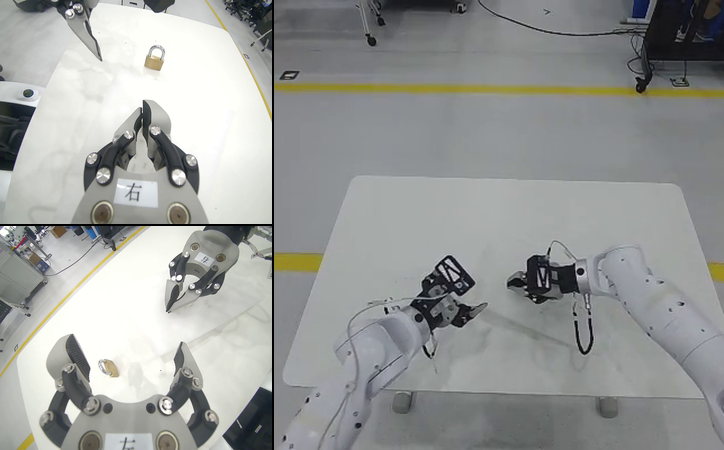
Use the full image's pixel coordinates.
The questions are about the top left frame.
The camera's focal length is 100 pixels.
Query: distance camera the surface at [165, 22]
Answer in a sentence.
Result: The range from the camera to the surface at [165, 22] is 377 mm.
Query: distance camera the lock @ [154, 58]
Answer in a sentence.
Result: The range from the camera to the lock @ [154, 58] is 242 mm.
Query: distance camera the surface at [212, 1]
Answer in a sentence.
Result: The range from the camera to the surface at [212, 1] is 2821 mm.
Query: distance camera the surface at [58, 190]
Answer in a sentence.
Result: The range from the camera to the surface at [58, 190] is 141 mm.
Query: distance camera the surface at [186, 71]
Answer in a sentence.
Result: The range from the camera to the surface at [186, 71] is 281 mm.
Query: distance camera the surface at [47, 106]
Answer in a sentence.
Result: The range from the camera to the surface at [47, 106] is 193 mm.
